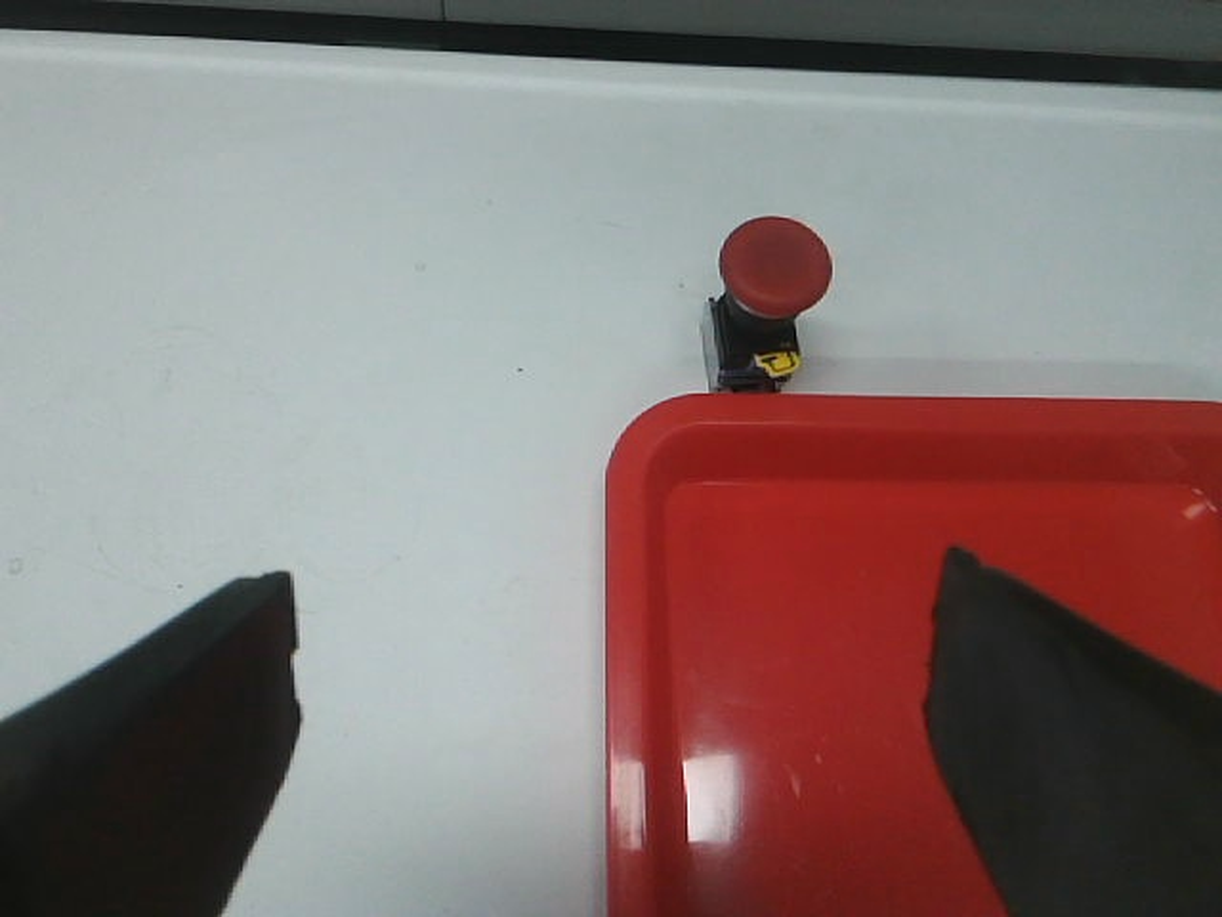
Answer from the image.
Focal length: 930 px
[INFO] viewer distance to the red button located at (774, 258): 322mm
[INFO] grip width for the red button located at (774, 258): 38mm
